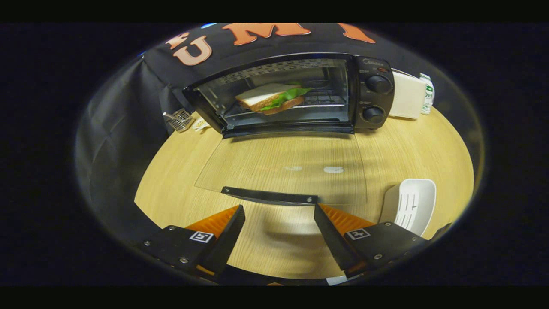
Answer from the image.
### Is the small metal rack @ (179,119) nearer the camera than the black toaster oven @ (296,92) is? Yes or no?
no

### Compute the depth of the sandwich @ (272,98) in camera coordinates. Use millimetres. No need to be exact.
223

### Which object has the greater depth, point (352,236) or the wooden table @ (180,171)?
wooden table @ (180,171)

### Depth reading at point (285,137), in millimetres? No need to be exact.
300

### Compared to point (258,234), how much farther from the lens is point (282,140), in millimetres? No need to be exact.
110

### am i right that point (389,107) is further from camera than point (179,222)
Yes or no?
no

### distance camera point (298,191)
Use millimetres. No need to be exact.
216

### How far is the small metal rack @ (179,119) from the sandwich @ (272,98), in millimetres? No need to be exact.
570

